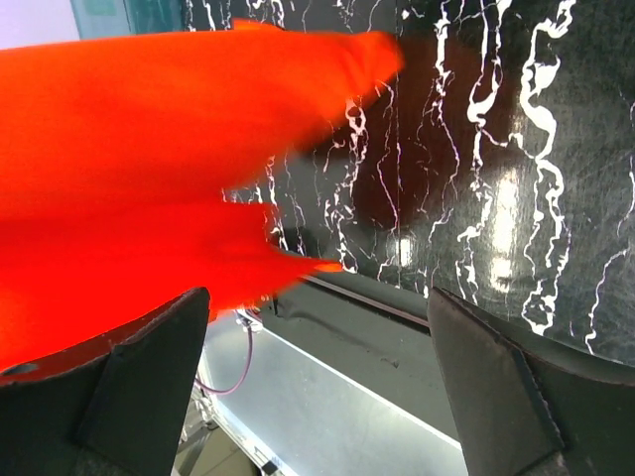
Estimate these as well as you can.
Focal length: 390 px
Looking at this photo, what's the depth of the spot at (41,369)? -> Approximately 7.2 centimeters.
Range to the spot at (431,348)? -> Approximately 40.7 centimeters.
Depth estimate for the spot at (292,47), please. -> Approximately 28.0 centimeters.
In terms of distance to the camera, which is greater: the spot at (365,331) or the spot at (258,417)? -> The spot at (258,417).
